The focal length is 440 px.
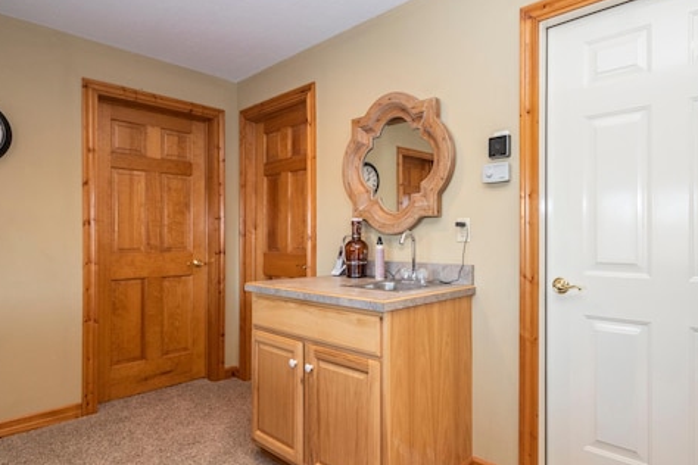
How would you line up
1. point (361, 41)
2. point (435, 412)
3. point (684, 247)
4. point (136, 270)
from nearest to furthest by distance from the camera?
point (684, 247)
point (435, 412)
point (361, 41)
point (136, 270)

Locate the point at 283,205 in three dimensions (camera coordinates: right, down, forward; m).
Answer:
(-0.47, -0.20, 3.35)

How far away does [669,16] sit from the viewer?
1.51 metres

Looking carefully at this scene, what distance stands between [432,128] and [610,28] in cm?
82

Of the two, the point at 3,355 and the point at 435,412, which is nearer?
the point at 435,412

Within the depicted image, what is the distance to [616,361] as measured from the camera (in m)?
1.61

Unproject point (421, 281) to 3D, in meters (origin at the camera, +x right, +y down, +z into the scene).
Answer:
(0.37, 0.25, 2.13)

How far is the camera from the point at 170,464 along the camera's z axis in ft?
7.22

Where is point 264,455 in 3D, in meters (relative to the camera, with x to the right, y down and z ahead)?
(-0.42, 1.15, 2.25)

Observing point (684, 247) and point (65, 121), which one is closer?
point (684, 247)

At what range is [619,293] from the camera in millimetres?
1612

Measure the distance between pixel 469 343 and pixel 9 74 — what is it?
294 cm

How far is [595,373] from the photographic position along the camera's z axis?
166 cm

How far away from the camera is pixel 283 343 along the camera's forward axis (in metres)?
2.01

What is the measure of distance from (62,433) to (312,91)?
251cm

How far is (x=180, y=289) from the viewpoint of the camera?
3.47 m

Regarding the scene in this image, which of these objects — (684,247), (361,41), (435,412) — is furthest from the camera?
(361,41)

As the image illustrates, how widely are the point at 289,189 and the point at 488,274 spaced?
1807 mm

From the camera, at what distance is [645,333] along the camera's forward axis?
5.04 ft

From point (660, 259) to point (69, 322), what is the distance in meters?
3.22

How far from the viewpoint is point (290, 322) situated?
1985 millimetres

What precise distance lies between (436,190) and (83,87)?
237cm

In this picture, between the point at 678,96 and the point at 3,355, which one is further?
the point at 3,355
